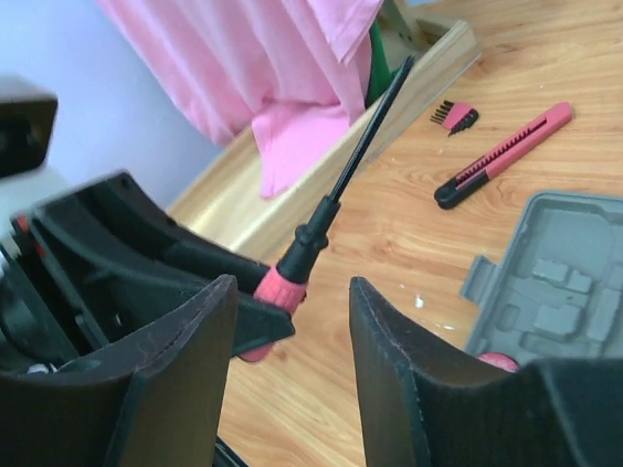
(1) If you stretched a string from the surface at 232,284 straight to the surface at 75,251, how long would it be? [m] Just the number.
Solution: 0.081
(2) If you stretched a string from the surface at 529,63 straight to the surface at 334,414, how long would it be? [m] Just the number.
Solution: 0.448
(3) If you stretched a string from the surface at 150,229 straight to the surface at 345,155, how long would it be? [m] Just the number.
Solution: 0.374
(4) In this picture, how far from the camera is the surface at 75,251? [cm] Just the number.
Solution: 17.9
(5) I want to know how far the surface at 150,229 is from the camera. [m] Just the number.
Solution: 0.218
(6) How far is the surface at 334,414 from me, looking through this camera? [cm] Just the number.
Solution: 41.9
